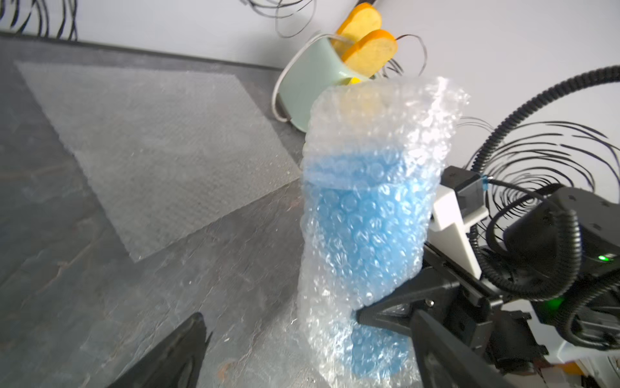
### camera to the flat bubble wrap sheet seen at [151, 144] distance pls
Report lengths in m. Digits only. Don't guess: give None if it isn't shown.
0.290

